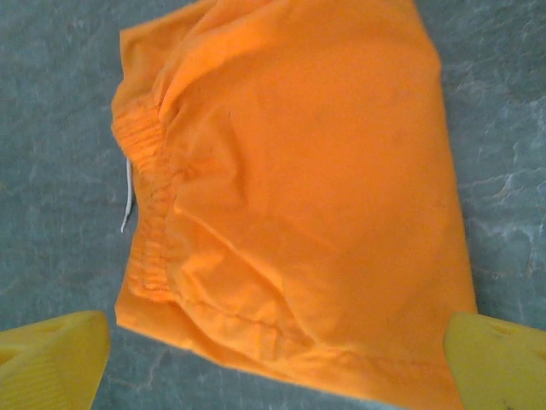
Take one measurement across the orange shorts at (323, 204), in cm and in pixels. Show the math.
Real span ≈ 22.8 cm
Endpoints: (138, 204), (458, 204)
Apparent span = 458 - 138 = 320 px
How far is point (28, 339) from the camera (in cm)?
7.3
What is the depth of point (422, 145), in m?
0.186
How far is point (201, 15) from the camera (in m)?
0.266
